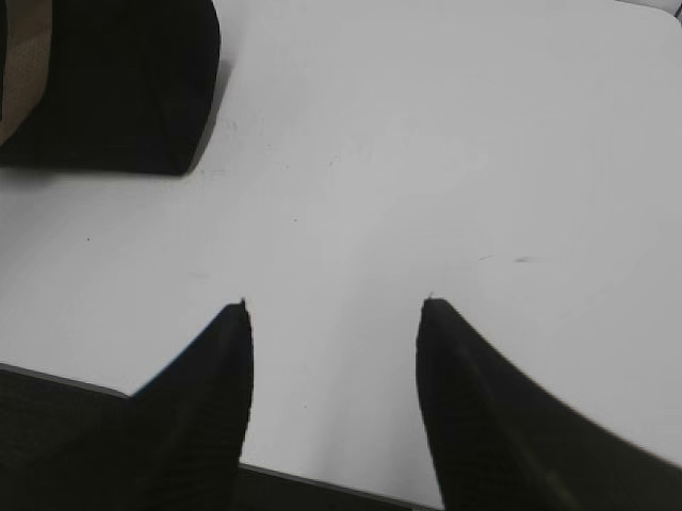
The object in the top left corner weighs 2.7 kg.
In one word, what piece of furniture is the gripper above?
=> Table
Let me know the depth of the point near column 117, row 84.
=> Roughly 36.9 centimetres.
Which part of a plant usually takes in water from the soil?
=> The roots
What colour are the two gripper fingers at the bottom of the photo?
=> The gripper fingers are black.
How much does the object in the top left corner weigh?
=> 2.7 kg
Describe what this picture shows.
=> Two dark gripper fingers reach over a mostly empty white tabletop with a few small marks, and part of a black and brown object shows in the top left corner.
